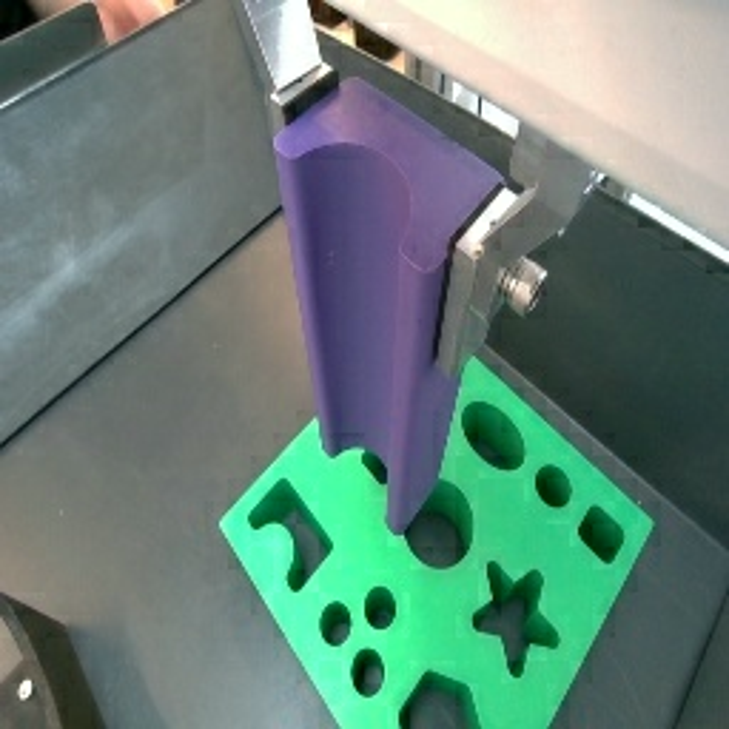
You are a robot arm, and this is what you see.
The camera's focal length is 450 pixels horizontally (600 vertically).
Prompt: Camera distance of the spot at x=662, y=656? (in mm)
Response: approx. 321 millimetres

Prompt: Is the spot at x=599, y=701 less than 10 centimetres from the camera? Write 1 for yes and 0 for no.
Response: 0

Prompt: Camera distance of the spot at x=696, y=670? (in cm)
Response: approx. 31.6 centimetres

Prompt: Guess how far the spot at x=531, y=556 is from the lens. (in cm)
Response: approx. 31.2 centimetres

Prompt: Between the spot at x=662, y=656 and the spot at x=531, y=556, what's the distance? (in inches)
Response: approx. 4.6 inches

